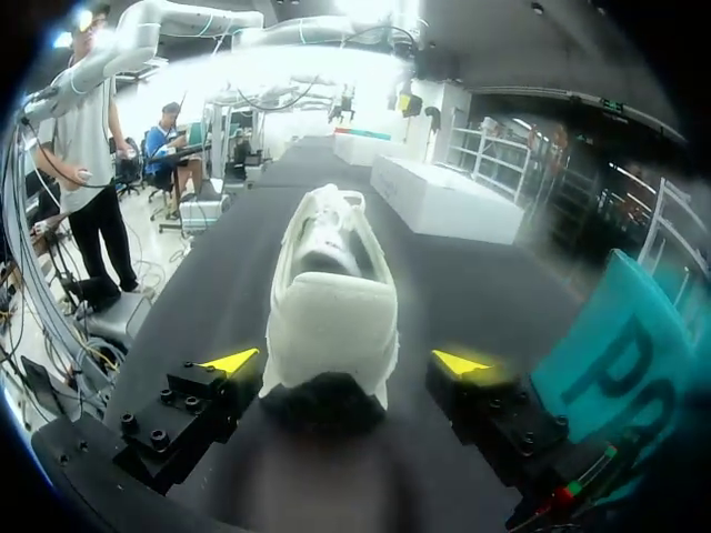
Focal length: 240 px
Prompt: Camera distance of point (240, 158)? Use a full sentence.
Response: From the viewpoint of this photo, point (240, 158) is 315.1 cm away.

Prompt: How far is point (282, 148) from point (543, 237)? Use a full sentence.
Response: The distance of point (282, 148) from point (543, 237) is about 467.5 cm.

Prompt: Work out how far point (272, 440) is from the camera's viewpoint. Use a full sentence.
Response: Point (272, 440) lies at roughly 11.9 cm from the camera.

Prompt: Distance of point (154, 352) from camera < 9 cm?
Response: nope

